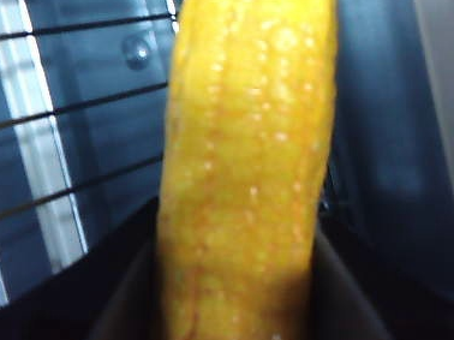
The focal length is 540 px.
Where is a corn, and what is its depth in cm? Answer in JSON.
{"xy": [249, 120], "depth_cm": 9.5}
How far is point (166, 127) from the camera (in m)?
0.103
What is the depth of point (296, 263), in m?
0.098
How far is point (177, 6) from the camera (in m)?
0.267
